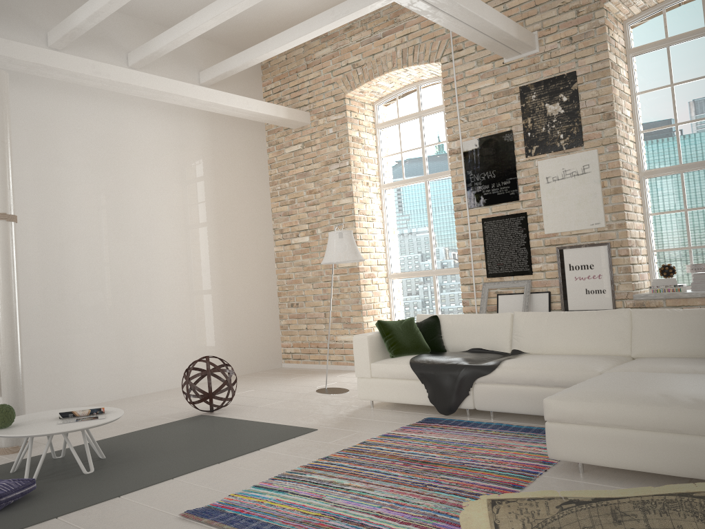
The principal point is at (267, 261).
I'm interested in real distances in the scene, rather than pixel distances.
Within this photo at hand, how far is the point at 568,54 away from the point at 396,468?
487cm

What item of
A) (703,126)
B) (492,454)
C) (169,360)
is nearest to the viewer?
(492,454)

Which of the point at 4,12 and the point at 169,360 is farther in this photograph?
the point at 169,360

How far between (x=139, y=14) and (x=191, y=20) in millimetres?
1344

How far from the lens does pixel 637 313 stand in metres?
4.78

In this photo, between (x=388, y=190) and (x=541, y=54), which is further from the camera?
(x=388, y=190)

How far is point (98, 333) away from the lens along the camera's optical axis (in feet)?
23.4

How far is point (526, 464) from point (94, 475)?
106 inches

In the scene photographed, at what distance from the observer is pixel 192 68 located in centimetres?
851

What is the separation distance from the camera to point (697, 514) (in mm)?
2390

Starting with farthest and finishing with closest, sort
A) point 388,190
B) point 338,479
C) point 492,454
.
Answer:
1. point 388,190
2. point 492,454
3. point 338,479

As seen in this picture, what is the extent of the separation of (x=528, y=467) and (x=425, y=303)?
485cm

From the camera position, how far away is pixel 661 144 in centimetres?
635

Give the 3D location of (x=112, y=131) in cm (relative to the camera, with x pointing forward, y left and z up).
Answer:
(751, 190, 159)

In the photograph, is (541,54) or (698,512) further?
(541,54)

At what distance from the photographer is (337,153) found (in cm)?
845

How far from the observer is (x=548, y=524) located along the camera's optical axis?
8.09 feet

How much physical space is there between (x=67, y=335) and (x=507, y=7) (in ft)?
19.9

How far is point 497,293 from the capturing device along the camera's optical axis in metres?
6.88

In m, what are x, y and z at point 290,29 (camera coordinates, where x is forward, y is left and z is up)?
(7.34, -0.27, 2.77)

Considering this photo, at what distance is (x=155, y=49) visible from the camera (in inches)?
289

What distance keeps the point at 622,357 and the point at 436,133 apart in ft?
13.9

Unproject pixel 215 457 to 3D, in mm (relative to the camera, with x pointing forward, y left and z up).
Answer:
(4248, 365, -1353)
